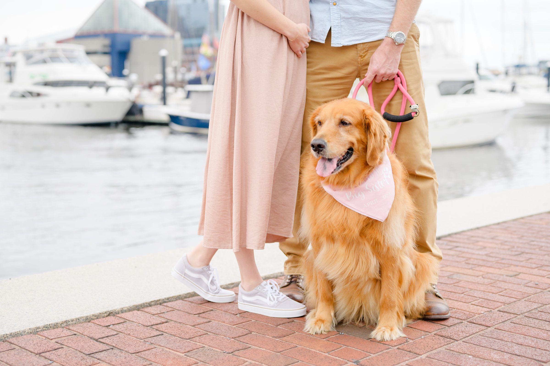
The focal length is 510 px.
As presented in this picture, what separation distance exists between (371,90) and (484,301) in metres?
1.29

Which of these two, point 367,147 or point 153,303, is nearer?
point 367,147

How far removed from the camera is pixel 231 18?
2541 mm

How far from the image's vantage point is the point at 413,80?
265cm

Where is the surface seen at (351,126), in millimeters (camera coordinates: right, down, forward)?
(338, -251, 2258)

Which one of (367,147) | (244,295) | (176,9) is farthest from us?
(176,9)

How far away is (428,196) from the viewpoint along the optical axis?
106 inches

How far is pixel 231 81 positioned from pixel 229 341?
1218 millimetres

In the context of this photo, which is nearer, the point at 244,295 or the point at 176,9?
the point at 244,295

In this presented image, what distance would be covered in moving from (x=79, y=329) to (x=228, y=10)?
1716mm

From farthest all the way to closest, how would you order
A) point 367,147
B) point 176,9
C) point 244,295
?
point 176,9 > point 244,295 > point 367,147

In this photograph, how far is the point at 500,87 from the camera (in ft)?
72.3

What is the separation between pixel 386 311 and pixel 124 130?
72.5ft

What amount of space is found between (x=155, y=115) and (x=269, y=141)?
24328 mm

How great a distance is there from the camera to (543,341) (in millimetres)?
2230

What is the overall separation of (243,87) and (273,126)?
249mm

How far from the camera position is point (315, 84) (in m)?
2.71

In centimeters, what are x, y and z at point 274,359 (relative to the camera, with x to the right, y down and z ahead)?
(0, 72, 207)

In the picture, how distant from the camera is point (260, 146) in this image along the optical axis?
8.14ft

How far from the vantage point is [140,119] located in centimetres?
2644

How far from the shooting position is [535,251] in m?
3.76

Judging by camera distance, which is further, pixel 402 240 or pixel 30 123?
pixel 30 123

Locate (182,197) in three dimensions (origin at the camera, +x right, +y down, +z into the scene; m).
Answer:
(-1.38, 0.21, 7.60)
